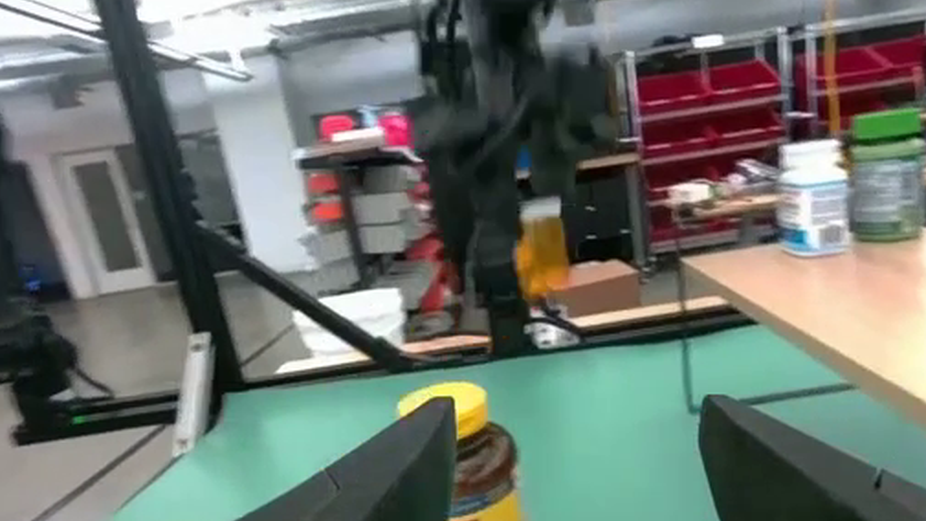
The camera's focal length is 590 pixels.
Query: how big is the white bottle @ x=813, y=184 lengthwise
1: 55 mm
2: 80 mm
Result: 2: 80 mm
